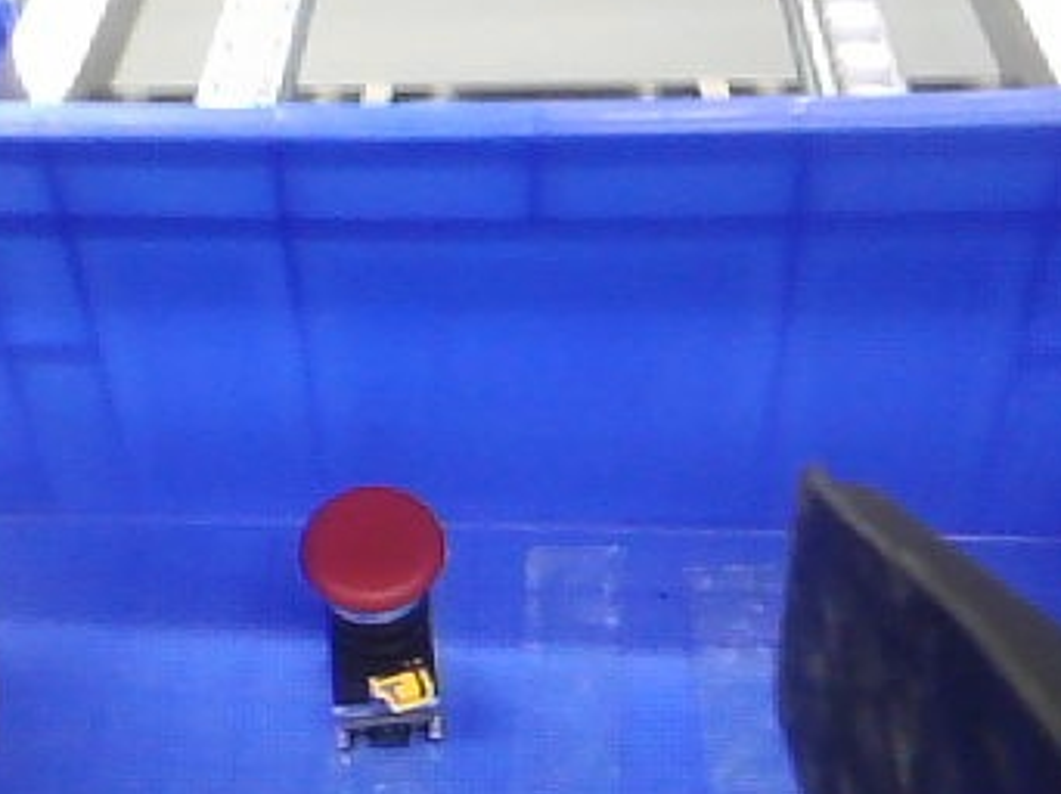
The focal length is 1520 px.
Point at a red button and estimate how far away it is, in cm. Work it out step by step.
Location: (370, 550)
Opposite edges: (302, 550), (445, 550)
Apparent size = 445 − 302 = 143 px
True size ≈ 3.7 cm
Distance = focal length × true size / apparent size = 1520 × 3.7 / 143 = 39.3 cm
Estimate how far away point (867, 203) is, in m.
0.397
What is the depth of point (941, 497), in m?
0.459
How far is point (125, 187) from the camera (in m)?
0.419
